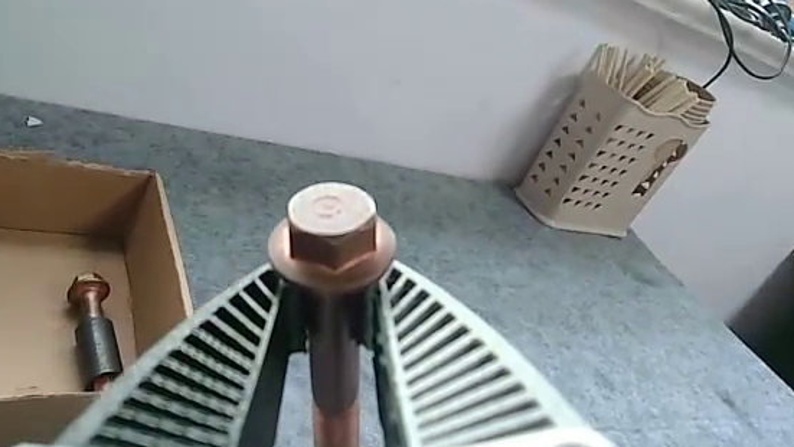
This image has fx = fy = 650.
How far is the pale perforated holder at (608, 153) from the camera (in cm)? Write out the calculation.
Real size ≈ 15.0 cm
Edge pixels: (570, 229), (641, 107)
Size in pixels = √((641 - 570)² + (229 - 107)²) = 141 px
Depth = focal length × real size / size in pixels = 650 × 15.0 / 141 = 69.1 cm
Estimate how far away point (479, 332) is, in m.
0.10
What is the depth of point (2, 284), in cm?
33.2
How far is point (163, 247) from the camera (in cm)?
34.2
